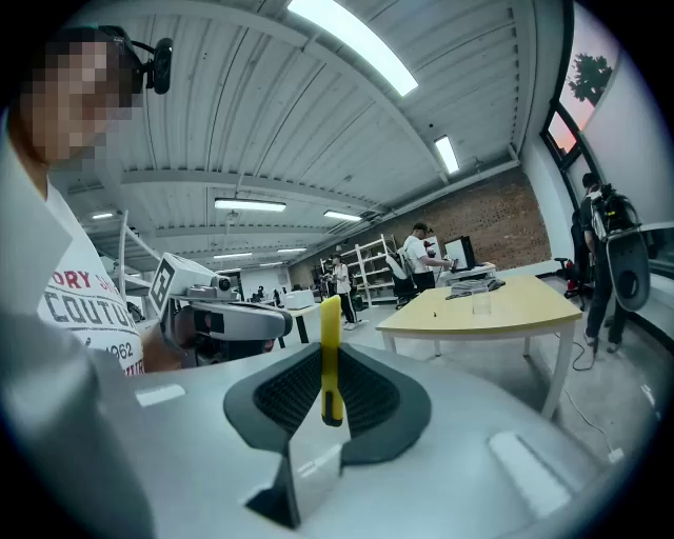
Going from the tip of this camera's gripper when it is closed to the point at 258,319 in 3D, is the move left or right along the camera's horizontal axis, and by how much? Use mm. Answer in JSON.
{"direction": "left", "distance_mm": 60}

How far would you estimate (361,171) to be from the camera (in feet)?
8.977

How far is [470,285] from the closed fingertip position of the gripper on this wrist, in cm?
147.0

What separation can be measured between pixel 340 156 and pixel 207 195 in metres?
2.370

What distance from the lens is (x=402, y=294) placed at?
3.499 meters

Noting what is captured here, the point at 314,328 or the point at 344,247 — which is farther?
the point at 344,247

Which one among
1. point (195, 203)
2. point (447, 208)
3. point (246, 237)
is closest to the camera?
point (195, 203)

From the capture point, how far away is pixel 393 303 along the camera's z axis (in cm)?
458.8

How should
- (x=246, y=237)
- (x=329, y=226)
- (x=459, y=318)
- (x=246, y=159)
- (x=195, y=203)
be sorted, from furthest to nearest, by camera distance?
(x=329, y=226) > (x=246, y=237) > (x=195, y=203) > (x=246, y=159) > (x=459, y=318)

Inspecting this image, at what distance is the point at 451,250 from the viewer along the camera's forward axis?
6.604 feet

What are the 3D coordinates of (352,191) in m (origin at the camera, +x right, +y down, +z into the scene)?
(0.423, -1.789, 3.451)

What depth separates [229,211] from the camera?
2949mm

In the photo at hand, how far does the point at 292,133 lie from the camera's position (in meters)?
1.612

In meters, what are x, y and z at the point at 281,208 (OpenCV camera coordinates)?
(-0.968, -1.106, 2.779)

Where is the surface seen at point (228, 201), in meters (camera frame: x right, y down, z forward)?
(-1.598, -1.012, 2.046)

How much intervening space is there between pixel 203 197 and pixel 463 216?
5676 mm

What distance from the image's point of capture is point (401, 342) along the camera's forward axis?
2037 mm

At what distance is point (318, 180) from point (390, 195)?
86.65 inches

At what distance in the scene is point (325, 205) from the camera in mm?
3865

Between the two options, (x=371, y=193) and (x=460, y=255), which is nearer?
(x=460, y=255)

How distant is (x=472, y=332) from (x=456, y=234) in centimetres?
405.9

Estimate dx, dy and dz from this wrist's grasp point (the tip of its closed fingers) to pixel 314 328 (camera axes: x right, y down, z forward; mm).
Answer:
(-471, 1426, 3627)

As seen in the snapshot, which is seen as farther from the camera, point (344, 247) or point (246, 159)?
point (344, 247)

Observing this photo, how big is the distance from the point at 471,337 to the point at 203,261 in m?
6.416

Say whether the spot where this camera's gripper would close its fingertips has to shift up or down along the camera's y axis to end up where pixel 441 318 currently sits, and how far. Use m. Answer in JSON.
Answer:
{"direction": "down", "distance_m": 0.224}

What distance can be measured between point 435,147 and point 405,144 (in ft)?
2.087

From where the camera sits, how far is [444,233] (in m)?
3.695
